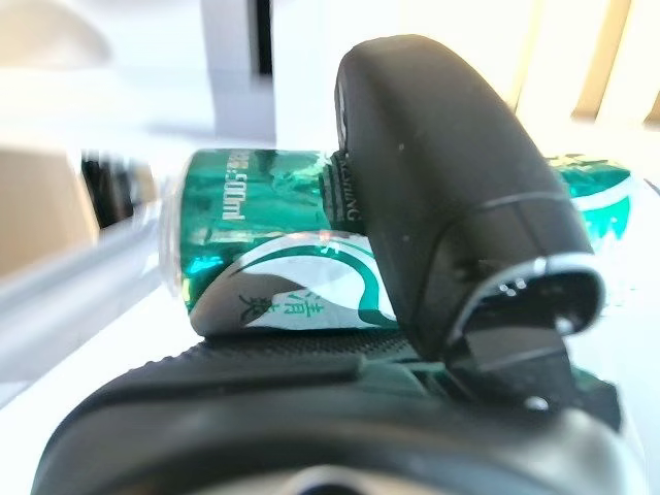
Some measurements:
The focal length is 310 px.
Prompt: Let me check the distance from the can located at column 269, row 254 to the spot at column 504, row 222. Measure in millimetres.
Response: 51 mm.

Prompt: Camera distance of the can located at column 269, row 254? Measure in millimetres.
Response: 78 mm.

Prompt: Need to know if the spot at column 482, row 236 is further from the camera than the spot at column 259, row 242.
Response: Nope.

Prompt: What's the as-the-crow-flies distance from the spot at column 302, row 249 to the spot at column 482, row 236? Measure in millimetres.
Response: 42 mm.

Prompt: Which is the closer of the two, the spot at column 302, row 249 or the spot at column 504, row 222?
Response: The spot at column 504, row 222.

Prompt: Tell me the distance from the camera to the spot at column 349, row 264. Measure in millimetres.
Response: 79 mm.

Prompt: how far is it the spot at column 259, row 242 to the spot at column 349, row 264
Measure in millimetres.
Response: 23 mm.

